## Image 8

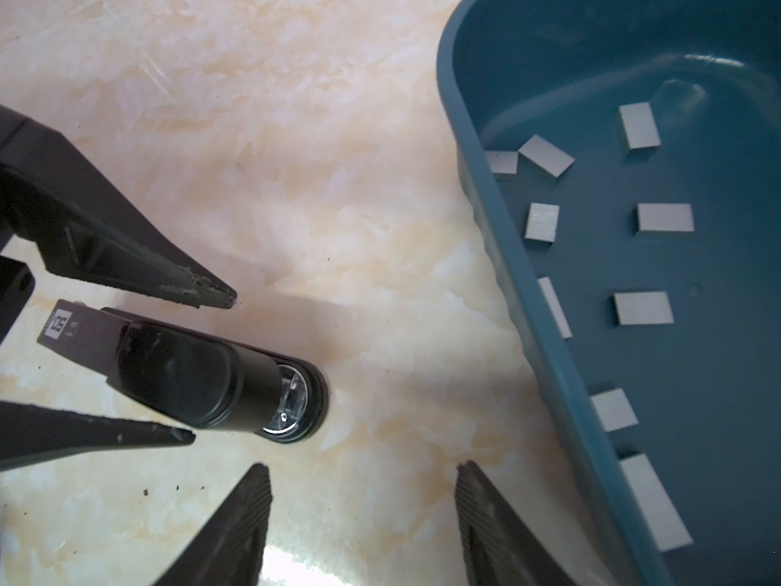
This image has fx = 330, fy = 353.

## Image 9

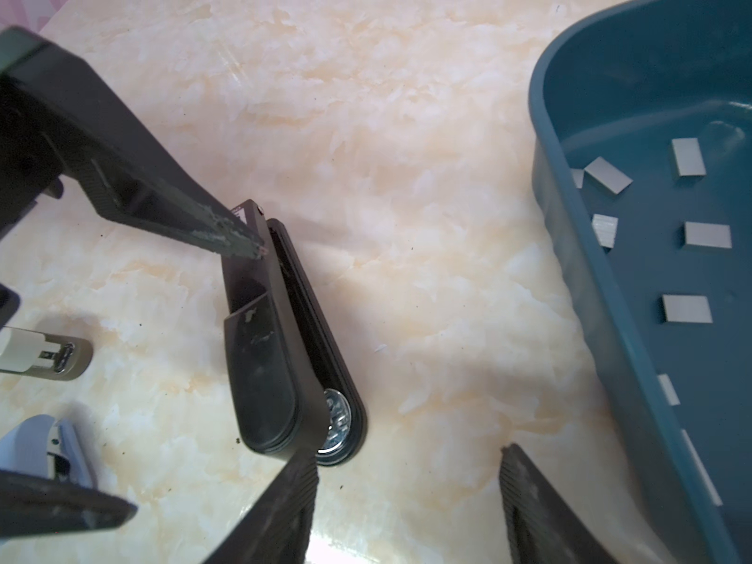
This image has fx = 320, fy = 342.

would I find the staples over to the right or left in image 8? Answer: Right
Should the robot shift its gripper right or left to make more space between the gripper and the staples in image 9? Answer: Left
